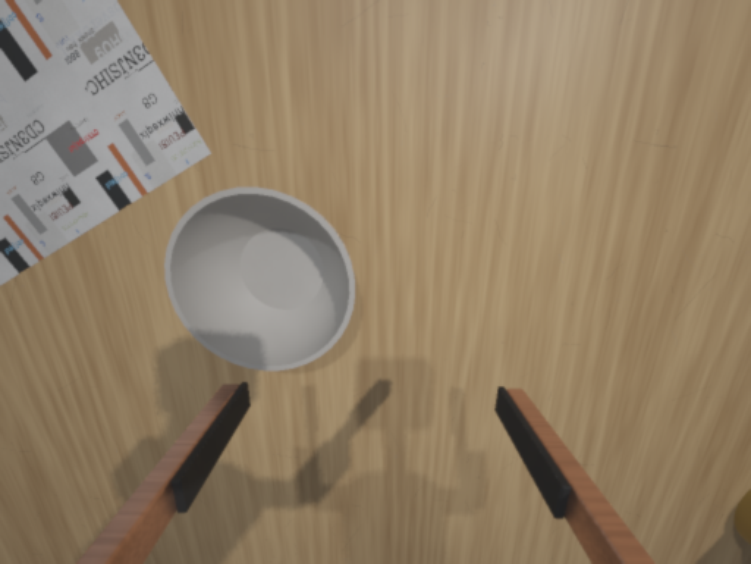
offset from gripper axis to the point at <687, 197>: Right by 182 mm, up by 71 mm
the bowl located at <260, 278> forward separation from the fingertips along the gripper's pointing direction: 89 mm
the bowl located at <260, 278> above/below tool axis (wrist cam): Up by 21 mm
